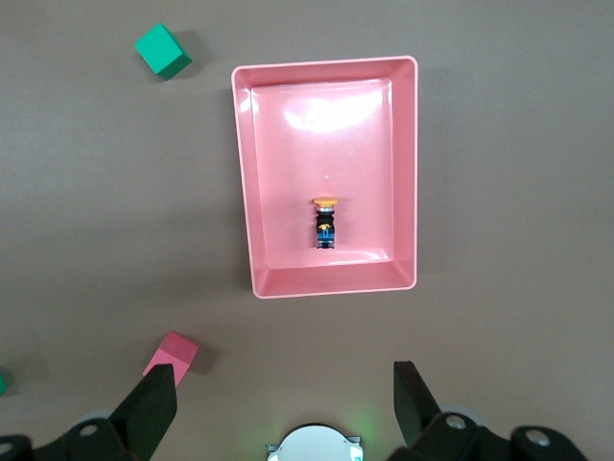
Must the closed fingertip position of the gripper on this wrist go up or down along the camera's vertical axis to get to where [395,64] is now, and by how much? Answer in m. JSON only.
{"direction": "up", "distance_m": 0.288}

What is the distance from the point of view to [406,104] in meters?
0.52

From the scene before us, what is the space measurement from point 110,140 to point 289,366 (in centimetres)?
49.6

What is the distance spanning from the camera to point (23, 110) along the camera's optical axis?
0.57 meters

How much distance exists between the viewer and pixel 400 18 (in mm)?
550

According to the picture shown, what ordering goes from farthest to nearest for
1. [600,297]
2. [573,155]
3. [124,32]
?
[600,297] > [573,155] > [124,32]

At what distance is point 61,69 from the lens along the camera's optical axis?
561mm

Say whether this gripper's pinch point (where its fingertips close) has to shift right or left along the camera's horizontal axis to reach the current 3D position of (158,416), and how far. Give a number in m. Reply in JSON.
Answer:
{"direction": "left", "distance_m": 0.043}

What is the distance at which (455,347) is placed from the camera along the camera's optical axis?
2.255 feet

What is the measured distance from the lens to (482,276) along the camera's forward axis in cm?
65.3

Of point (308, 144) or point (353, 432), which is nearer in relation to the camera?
point (308, 144)

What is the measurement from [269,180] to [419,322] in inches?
14.59

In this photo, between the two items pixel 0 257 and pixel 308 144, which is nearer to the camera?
pixel 308 144

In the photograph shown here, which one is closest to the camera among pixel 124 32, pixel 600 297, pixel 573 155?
pixel 124 32

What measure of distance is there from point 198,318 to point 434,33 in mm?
608

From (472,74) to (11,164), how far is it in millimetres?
748

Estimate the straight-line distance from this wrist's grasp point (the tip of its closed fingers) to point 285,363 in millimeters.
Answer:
561

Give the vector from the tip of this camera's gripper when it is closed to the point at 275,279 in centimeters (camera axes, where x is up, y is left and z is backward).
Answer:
(-1.8, 4.3, -44.0)

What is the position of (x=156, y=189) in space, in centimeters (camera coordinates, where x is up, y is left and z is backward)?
(7.0, 25.0, -60.8)

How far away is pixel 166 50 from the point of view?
1.683ft

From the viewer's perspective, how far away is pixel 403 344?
0.68 m

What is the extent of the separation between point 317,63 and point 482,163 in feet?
1.04

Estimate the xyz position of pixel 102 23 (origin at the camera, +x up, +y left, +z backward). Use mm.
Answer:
(310, 308, -547)

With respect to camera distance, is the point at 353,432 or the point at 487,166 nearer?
the point at 487,166

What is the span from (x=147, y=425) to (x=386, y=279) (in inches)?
19.25

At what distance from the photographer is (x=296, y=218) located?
0.62 metres

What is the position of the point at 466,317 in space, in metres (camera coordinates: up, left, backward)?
(-0.155, -0.287, -0.673)
